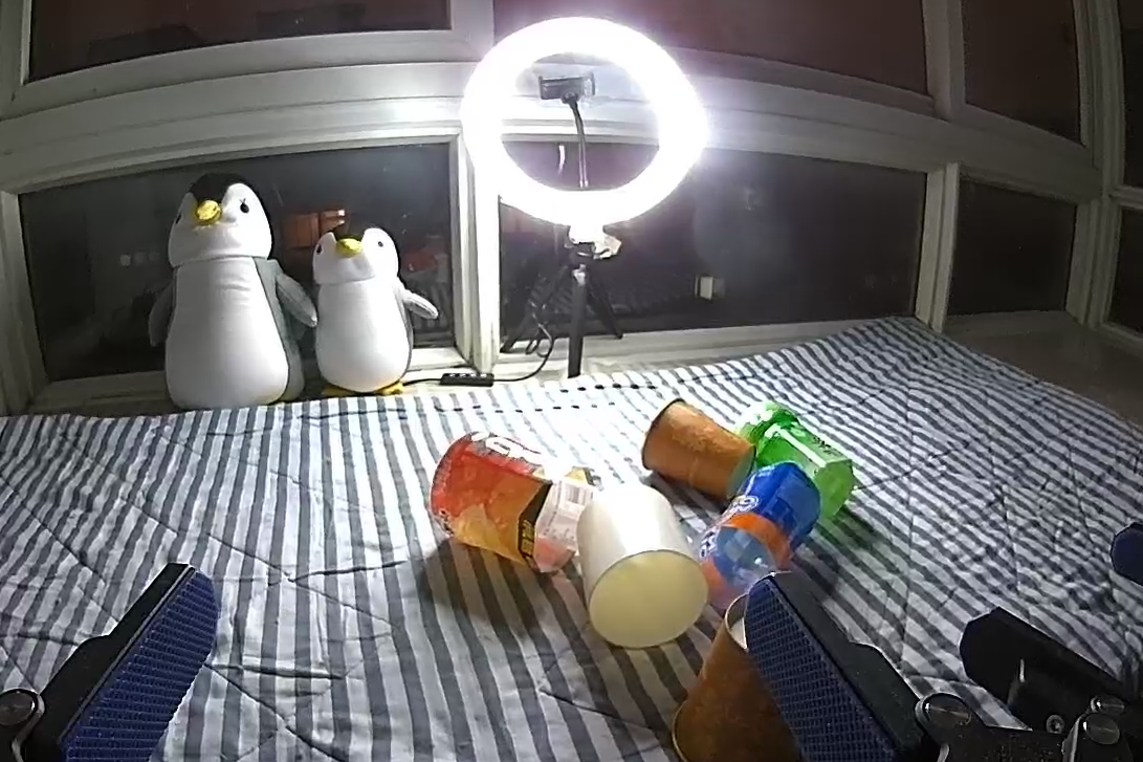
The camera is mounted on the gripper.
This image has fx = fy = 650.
(1) Which half of the picture (left or right) would you mask so that the green bottle at (x=778, y=438) stays visible?
(1) left (2) right
Solution: (1)
(2) Trimming the image upward from its lower edge, which of the green bottle at (x=778, y=438) or the white cup is the first to be trimmed off?
(1) the white cup (2) the green bottle
Solution: (1)
(3) If this photo were flipped upside down, would the green bottle at (x=778, y=438) appear above the white cup?
(1) no (2) yes
Solution: (1)
(4) If the camera were level and pointing due south, would the green bottle at (x=778, y=438) be toward the east or west?
(1) east (2) west
Solution: (2)
